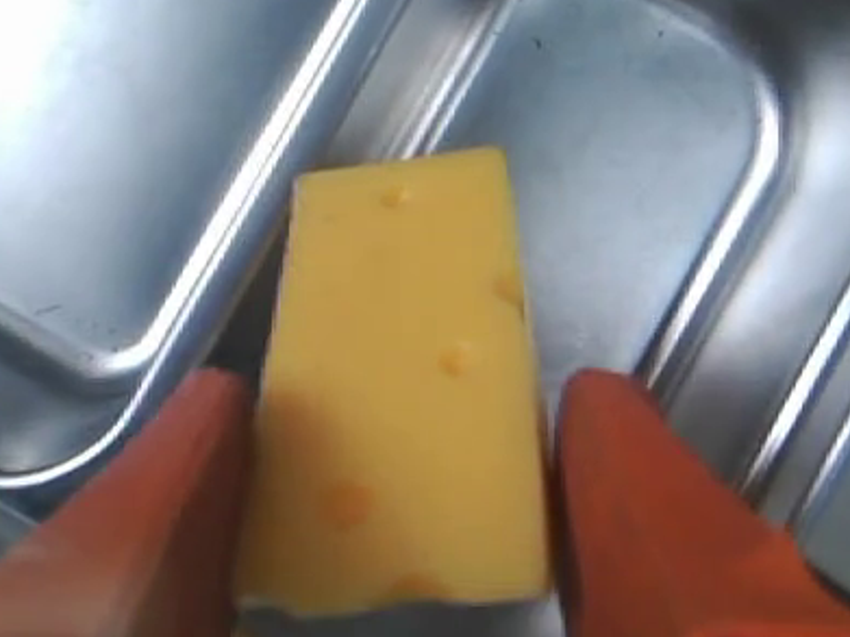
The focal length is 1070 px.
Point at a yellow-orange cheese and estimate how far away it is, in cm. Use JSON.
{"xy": [398, 492], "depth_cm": 10.5}
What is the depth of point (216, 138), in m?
0.208
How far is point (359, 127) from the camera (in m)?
0.180
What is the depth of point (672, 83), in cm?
20.6
